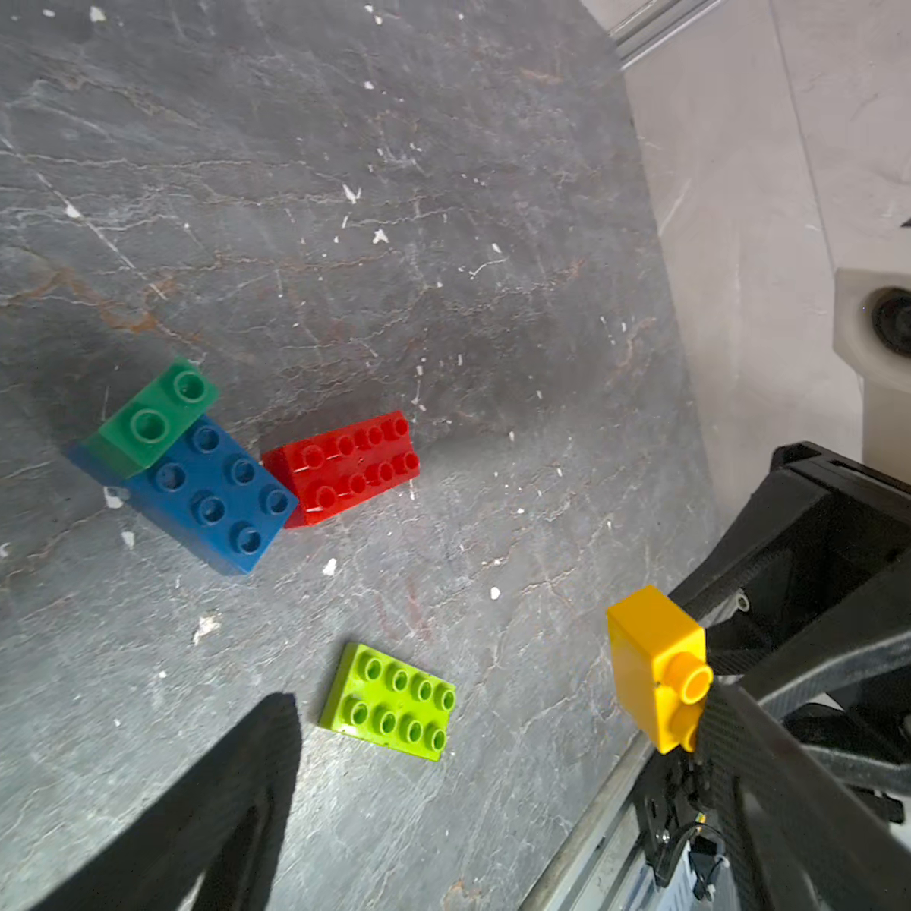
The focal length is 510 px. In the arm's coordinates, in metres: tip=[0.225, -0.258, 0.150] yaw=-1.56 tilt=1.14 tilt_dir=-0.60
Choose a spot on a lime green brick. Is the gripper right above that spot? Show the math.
Lime green brick: at (391, 704)
Where the gripper would land: (195, 690)
Error right in the picture ~ 0.079 m
Error up in the picture ~ -0.009 m
Picture right, in the arm's axes = (cos(yaw), sin(yaw)) = (cos(-1.56), sin(-1.56)) = (0.011, -1.000)
Picture up, in the arm's axes = (-sin(yaw), cos(yaw)) = (1.000, 0.011)
Move = error right * picture right + error up * picture up = 0.079 * (0.011, -1.000) + (-0.009) * (1.000, 0.011) = (-0.008, -0.079) m
New position = tip + move = (0.225, -0.258) + (-0.008, -0.079) = (0.217, -0.337) m
Length of the move = sqrt((-0.008)**2 + (-0.079)**2) = 0.079 m
Lined up (within 0.02 m)? 0.079 >= 0.02, so no
